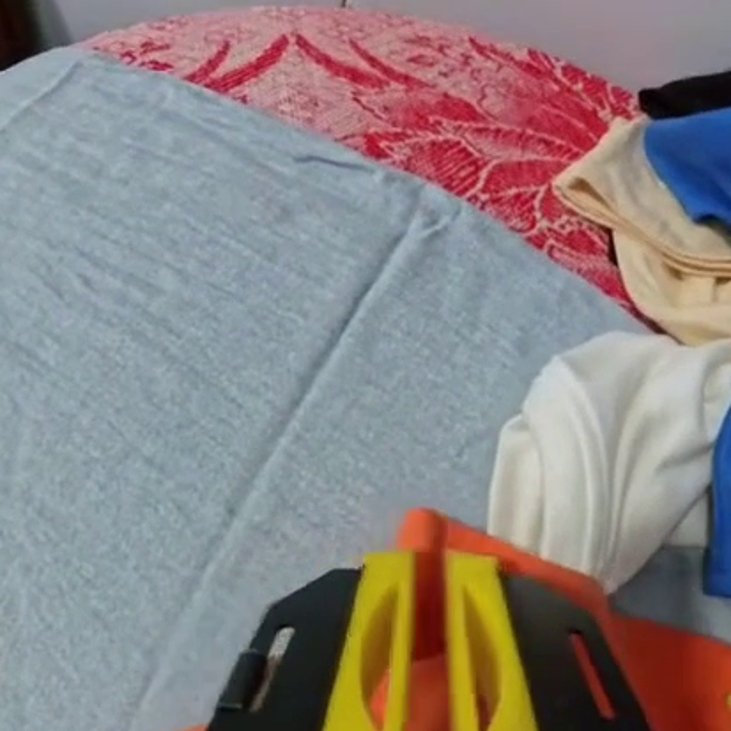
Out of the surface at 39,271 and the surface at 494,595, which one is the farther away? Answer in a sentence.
Given the surface at 39,271 and the surface at 494,595, the farther one from the lens is the surface at 39,271.
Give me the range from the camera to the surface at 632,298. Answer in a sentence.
The z-distance from the camera to the surface at 632,298 is 29.6 centimeters.
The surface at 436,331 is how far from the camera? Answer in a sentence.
The range from the camera to the surface at 436,331 is 26.5 centimeters.
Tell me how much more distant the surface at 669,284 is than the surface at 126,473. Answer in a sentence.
Relative to the camera, the surface at 669,284 is deeper than the surface at 126,473 by 9.5 centimeters.
